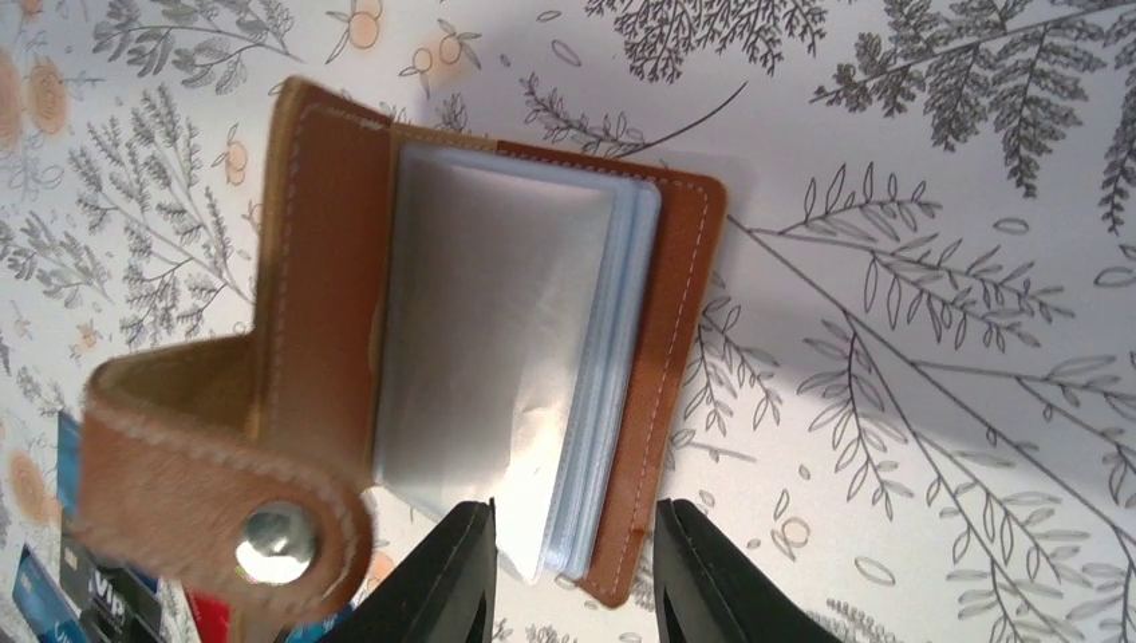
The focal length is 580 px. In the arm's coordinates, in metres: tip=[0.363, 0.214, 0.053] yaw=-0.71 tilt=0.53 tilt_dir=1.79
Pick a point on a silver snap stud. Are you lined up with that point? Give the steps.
Silver snap stud: at (277, 545)
Going straight down, the gripper lands at: (661, 452)
Error right in the image ≈ -0.022 m
Error up in the image ≈ 0.012 m (measured in the arm's xy plane; from this camera angle, the point appears below the landing spot)
Image right, in the arm's axes = (cos(yaw), sin(yaw)) = (cos(-0.71), sin(-0.71)) = (0.758, -0.652)
Image up, in the arm's axes = (-sin(yaw), cos(yaw)) = (0.652, 0.758)
Move = error right · image right + error up · image up = -0.022 · (0.758, -0.652) + 0.012 · (0.652, 0.758) = (-0.009, 0.023) m
New position = tip + move = (0.363, 0.214) + (-0.009, 0.023) = (0.354, 0.237) m
Distance to move = √((-0.009)² + 0.023²) = 0.025 m
Lined up (within 0.02 m)? 0.025 ≥ 0.02, so no
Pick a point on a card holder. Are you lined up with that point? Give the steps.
Card holder: at (243, 414)
Going straight down, the gripper lands at: (661, 452)
Error right in the image ≈ -0.058 m
Error up in the image ≈ 0.017 m
Image right, in the arm's axes = (cos(yaw), sin(yaw)) = (cos(-0.71), sin(-0.71)) = (0.758, -0.652)
Image up, in the arm's axes = (-sin(yaw), cos(yaw)) = (0.652, 0.758)
Move = error right · image right + error up · image up = -0.058 · (0.758, -0.652) + 0.017 · (0.652, 0.758) = (-0.033, 0.051) m
New position = tip + move = (0.363, 0.214) + (-0.033, 0.051) = (0.330, 0.265) m
Distance to move = √((-0.033)² + 0.051²) = 0.061 m
Lined up (within 0.02 m)? 0.061 ≥ 0.02, so no
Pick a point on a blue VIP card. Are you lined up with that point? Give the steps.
Blue VIP card: at (40, 603)
Going straight down, the gripper lands at: (661, 452)
Error right in the image ≈ -0.355 m
Error up in the image ≈ -0.143 m
Image right, in the arm's axes = (cos(yaw), sin(yaw)) = (cos(-0.71), sin(-0.71)) = (0.758, -0.652)
Image up, in the arm's axes = (-sin(yaw), cos(yaw)) = (0.652, 0.758)
Move = error right · image right + error up · image up = -0.355 · (0.758, -0.652) + (-0.143) · (0.652, 0.758) = (-0.362, 0.123) m
New position = tip + move = (0.363, 0.214) + (-0.362, 0.123) = (0.001, 0.337) m
Distance to move = √((-0.362)² + 0.123²) = 0.382 m
Lined up (within 0.02 m)? 0.382 ≥ 0.02, so no
